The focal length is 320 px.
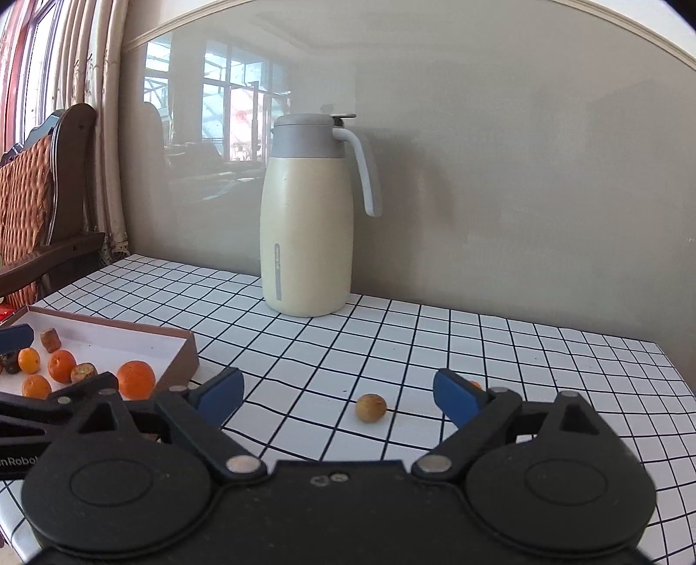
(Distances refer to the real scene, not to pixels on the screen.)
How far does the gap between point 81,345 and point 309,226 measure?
353mm

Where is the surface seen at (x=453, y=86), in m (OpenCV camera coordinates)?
(0.165, -0.308, 0.383)

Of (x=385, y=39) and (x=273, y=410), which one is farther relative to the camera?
(x=385, y=39)

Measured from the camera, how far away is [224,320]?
1.429 feet

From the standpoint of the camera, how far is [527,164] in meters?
0.39

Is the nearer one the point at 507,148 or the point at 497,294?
the point at 507,148

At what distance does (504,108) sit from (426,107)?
119 mm

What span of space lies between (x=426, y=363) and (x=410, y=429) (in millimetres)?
109

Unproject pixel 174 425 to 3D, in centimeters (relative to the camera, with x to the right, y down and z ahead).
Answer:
(-4.1, 3.1, 6.8)

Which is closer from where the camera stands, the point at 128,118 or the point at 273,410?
the point at 273,410

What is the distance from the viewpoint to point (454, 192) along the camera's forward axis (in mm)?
447

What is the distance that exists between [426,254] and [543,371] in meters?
0.25

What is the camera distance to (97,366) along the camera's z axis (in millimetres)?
305

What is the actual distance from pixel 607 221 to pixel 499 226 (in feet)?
0.63

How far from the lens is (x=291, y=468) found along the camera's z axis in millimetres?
57

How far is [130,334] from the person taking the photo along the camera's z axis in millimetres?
325

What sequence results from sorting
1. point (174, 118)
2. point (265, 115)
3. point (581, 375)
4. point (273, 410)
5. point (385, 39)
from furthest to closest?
point (174, 118) → point (265, 115) → point (385, 39) → point (581, 375) → point (273, 410)

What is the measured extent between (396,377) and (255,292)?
0.28 meters

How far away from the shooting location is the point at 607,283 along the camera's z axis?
0.41 metres

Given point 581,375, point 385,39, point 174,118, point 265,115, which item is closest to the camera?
point 581,375

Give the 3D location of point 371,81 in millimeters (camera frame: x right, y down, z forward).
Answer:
(48, -327, 417)

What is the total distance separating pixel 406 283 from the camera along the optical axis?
524 millimetres

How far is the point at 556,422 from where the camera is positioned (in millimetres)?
66
